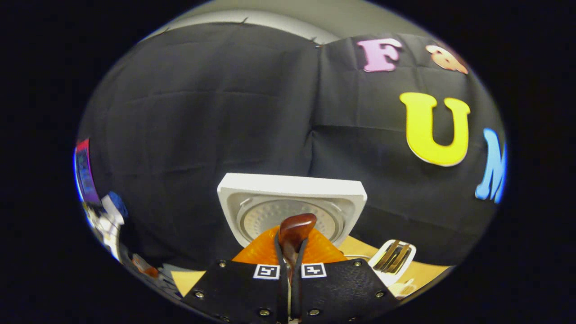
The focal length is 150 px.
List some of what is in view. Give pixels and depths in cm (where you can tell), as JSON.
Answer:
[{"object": "spoon handle", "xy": [294, 227], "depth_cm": 9.5}, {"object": "cooker lid", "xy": [292, 200]}, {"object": "toaster", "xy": [392, 256]}]

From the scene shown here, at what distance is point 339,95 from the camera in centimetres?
55.4

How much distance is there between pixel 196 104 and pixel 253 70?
35.4cm

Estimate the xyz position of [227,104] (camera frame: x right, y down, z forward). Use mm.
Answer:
(-283, -315, 569)

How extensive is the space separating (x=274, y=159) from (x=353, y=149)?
1.300 feet

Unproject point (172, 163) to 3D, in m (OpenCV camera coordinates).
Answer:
(-0.496, -0.007, 0.468)

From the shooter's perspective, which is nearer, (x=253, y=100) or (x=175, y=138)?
(x=175, y=138)

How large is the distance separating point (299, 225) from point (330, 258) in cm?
3.7

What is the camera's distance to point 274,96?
2.257 feet

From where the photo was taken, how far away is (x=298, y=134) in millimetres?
686

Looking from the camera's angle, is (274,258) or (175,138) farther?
(175,138)

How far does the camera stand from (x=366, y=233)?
0.57 metres

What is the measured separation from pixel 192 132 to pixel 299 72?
2.039 feet

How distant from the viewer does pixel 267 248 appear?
0.09 metres

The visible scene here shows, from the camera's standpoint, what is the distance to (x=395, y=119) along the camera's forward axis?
0.44 m

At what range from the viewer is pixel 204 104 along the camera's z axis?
508mm

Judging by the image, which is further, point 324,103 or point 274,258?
point 324,103

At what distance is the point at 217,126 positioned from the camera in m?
0.57
